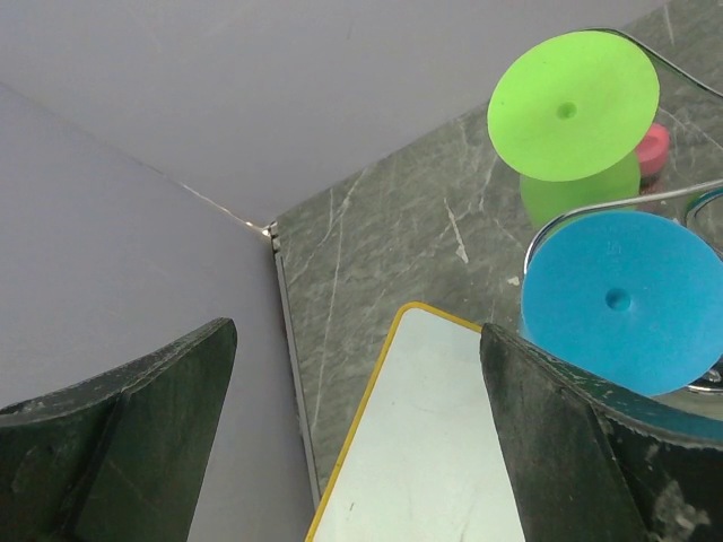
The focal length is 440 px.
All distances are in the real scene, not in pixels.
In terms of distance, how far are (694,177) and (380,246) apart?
0.38 meters

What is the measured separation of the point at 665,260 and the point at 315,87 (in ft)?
1.58

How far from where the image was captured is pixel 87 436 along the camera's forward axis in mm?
71

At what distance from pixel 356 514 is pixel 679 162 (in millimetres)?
510

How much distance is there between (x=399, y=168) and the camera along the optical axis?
2.211 feet

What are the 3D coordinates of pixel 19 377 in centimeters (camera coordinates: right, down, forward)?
(-27.3, 8.3, 35.0)

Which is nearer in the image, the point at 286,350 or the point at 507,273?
the point at 507,273

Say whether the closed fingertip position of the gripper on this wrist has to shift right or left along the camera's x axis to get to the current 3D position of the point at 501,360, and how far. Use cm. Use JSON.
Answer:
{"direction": "right", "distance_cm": 3.9}

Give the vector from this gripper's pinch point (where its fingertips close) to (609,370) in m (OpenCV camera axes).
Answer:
(0.097, 0.019, 0.023)

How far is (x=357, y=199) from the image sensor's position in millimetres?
693

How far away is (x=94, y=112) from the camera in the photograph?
0.51 m

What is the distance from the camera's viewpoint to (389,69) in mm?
560

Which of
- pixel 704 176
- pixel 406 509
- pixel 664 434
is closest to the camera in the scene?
pixel 664 434

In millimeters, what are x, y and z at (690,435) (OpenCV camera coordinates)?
(47, 23, 62)

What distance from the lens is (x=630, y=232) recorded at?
7.03 inches

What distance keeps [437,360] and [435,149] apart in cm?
34.9

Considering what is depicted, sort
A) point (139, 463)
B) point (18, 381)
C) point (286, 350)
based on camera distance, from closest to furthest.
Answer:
point (139, 463), point (18, 381), point (286, 350)

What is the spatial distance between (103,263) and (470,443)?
1.375ft

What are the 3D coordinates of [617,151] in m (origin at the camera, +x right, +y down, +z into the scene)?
(0.117, -0.056, 0.200)

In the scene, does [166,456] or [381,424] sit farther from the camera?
[381,424]

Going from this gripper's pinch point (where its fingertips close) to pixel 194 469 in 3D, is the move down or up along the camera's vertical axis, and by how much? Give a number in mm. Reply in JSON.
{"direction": "down", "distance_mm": 32}

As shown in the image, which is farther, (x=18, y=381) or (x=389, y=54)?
(x=389, y=54)

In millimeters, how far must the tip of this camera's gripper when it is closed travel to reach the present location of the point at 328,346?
492

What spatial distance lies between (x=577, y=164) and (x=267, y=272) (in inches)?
23.52

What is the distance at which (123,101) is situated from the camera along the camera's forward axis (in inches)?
20.00

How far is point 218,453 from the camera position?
1.626 ft

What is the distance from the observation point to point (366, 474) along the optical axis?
1.366ft
